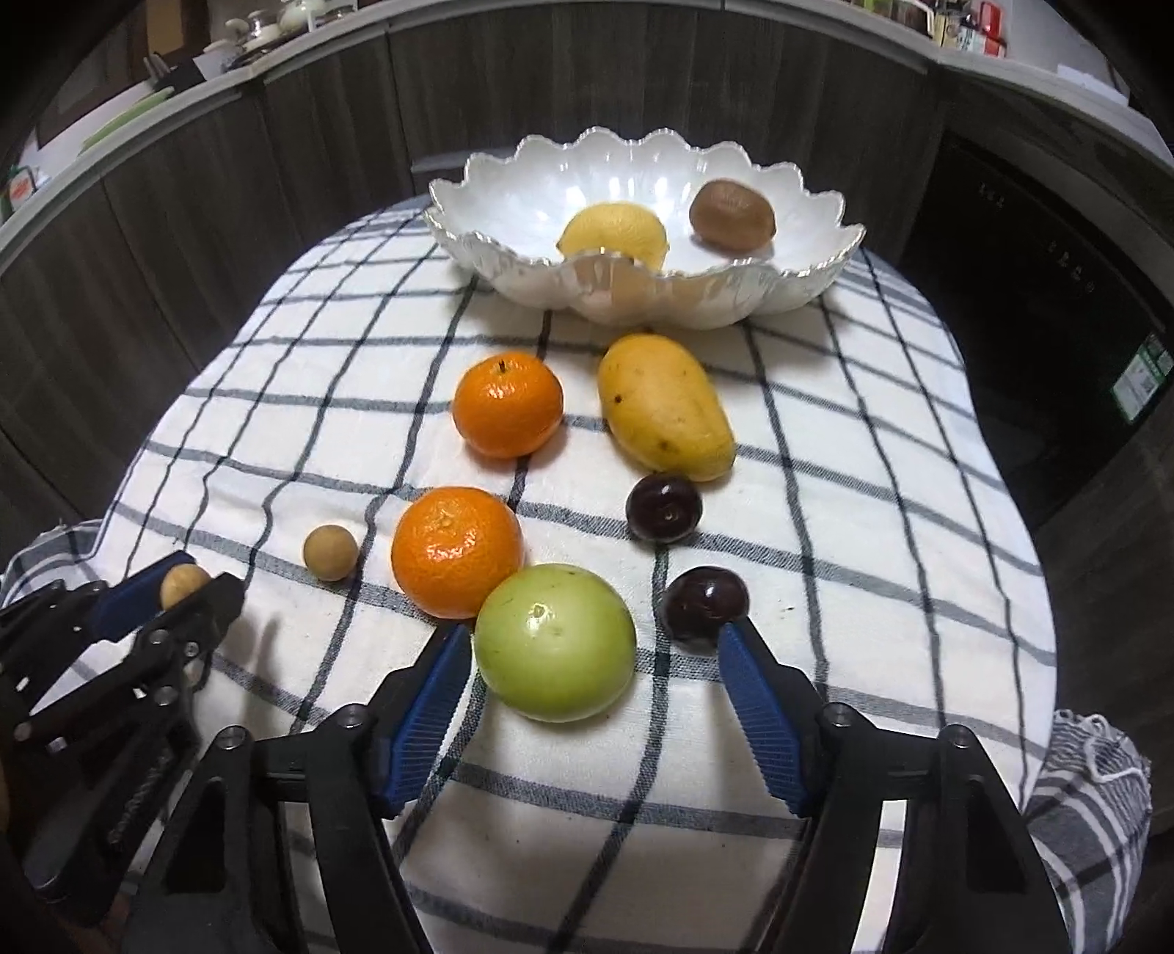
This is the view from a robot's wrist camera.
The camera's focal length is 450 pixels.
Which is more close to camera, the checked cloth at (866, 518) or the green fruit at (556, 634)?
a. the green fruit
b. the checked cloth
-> a
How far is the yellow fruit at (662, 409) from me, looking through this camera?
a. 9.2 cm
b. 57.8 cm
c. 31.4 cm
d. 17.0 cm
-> d
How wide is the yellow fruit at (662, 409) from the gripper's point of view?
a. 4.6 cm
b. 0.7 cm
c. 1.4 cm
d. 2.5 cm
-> a
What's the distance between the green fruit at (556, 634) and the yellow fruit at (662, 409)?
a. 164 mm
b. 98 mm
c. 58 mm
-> b
